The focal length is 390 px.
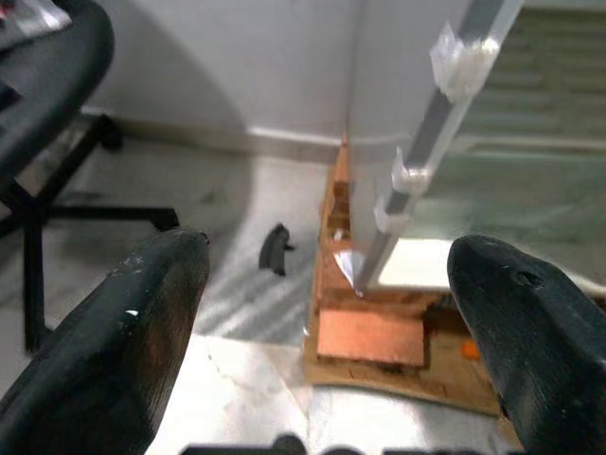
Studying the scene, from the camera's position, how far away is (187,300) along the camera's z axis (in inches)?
3.34

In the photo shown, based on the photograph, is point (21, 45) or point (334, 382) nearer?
point (21, 45)

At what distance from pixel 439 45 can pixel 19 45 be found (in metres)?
0.533

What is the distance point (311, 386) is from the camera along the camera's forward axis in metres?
0.743

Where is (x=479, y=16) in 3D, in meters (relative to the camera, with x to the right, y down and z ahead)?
(0.103, -0.123, 0.221)

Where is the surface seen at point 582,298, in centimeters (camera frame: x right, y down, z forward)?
(4.9, 1.3, 6.7)

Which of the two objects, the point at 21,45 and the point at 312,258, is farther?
the point at 312,258

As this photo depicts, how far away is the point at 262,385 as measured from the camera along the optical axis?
0.743 m

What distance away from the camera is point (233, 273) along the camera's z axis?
0.856 m

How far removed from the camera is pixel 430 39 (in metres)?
0.275

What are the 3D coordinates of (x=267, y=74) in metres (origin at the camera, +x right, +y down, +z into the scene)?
(-0.079, -0.321, 0.807)

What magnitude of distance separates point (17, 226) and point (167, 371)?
3.101 feet

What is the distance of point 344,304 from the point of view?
727 mm

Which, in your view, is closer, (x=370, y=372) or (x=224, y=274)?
(x=370, y=372)

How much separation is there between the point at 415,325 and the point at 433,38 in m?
0.582

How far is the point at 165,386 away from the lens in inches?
2.91

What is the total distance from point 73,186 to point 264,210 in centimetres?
47.9

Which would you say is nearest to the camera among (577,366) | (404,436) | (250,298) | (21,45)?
(577,366)

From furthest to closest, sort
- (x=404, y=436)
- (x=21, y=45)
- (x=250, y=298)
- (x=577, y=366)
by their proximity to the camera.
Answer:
1. (x=250, y=298)
2. (x=404, y=436)
3. (x=21, y=45)
4. (x=577, y=366)

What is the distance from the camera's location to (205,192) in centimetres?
94.2

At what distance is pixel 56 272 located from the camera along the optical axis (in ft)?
2.782

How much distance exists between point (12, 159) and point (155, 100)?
47.7 centimetres

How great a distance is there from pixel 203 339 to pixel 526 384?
31.03 inches
